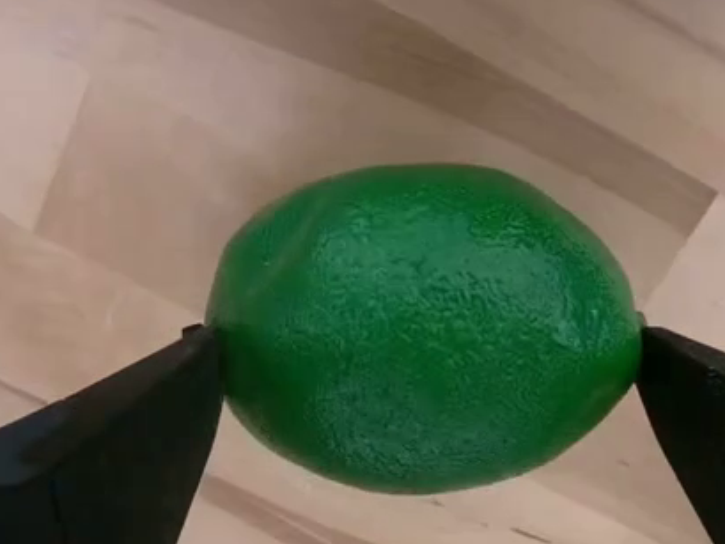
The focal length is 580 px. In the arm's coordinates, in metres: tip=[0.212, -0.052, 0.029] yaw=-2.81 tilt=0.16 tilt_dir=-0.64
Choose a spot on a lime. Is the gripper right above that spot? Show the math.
Lime: pixel (424, 326)
Spot straight below the gripper: (438, 348)
Gap right in the image ≈ -0.002 m
Gap up in the image ≈ 0.010 m
Image right, in the arm's axes = (cos(yaw), sin(yaw)) = (cos(-2.81), sin(-2.81)) = (-0.946, -0.326)
Image up, in the arm's axes = (-sin(yaw), cos(yaw)) = (0.326, -0.946)
Move = gap right × image right + gap up × image up = -0.002 × (-0.946, -0.326) + 0.010 × (0.326, -0.946) = (0.005, -0.009) m
Goal = tip + move = (0.212, -0.052) + (0.005, -0.009) = (0.217, -0.061) m
Length of the move = √(0.005² + (-0.009)²) = 0.010 m
Lined up (within 0.02 m)? 0.010 < 0.02, so yes
